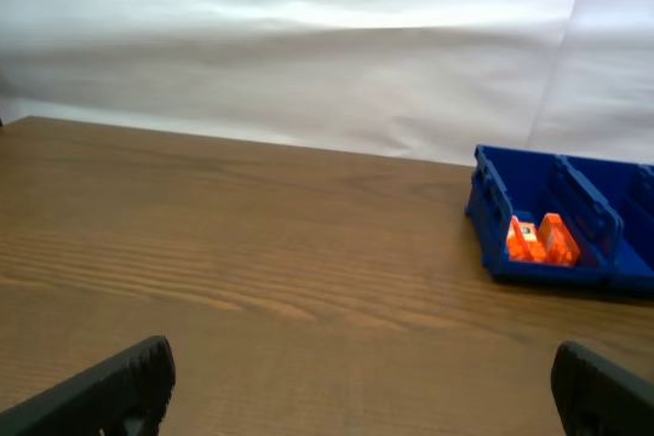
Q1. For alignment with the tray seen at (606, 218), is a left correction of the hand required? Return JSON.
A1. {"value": false}

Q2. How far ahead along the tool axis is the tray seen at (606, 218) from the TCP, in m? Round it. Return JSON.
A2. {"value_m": 0.26}

